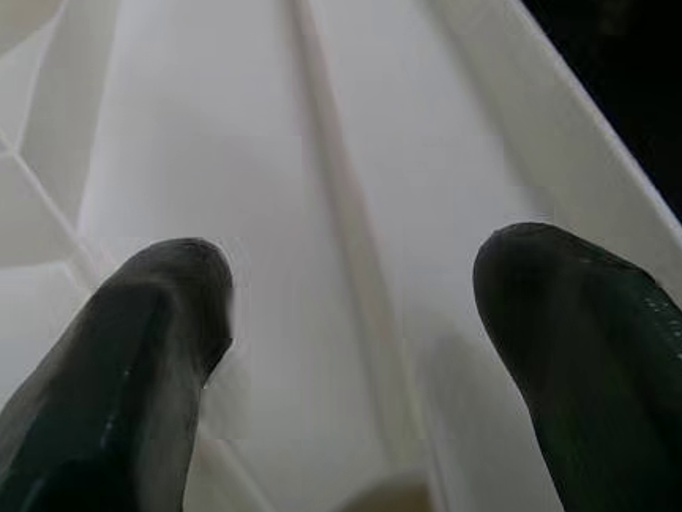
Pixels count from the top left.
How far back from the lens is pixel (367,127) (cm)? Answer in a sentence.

Looking through the camera, pixel (367,127) is about 15.6cm away.

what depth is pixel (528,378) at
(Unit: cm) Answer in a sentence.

Pixel (528,378) sits 9.1cm from the camera.

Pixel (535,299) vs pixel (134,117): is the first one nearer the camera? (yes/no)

Yes.

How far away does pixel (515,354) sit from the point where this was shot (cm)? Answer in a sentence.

The scene depth at pixel (515,354) is 9.4cm.

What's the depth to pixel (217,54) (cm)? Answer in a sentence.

The depth of pixel (217,54) is 17.9cm.

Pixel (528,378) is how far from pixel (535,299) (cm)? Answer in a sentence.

Pixel (535,299) and pixel (528,378) are 1.2cm apart.

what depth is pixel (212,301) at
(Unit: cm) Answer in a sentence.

Pixel (212,301) lies at roughly 8.9cm from the camera.

